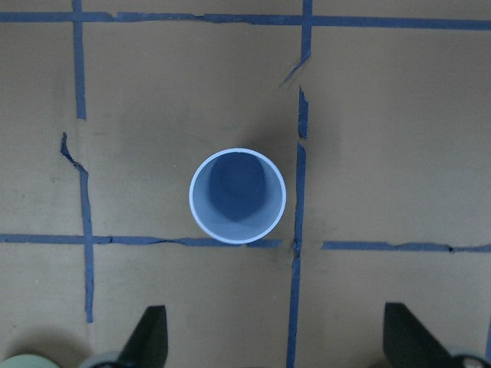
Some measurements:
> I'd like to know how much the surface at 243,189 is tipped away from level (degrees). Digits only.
1
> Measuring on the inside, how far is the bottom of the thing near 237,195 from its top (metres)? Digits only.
0.099
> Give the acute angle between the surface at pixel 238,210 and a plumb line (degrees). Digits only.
7
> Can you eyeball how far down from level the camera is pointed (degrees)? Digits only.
80
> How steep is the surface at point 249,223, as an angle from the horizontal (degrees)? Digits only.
87
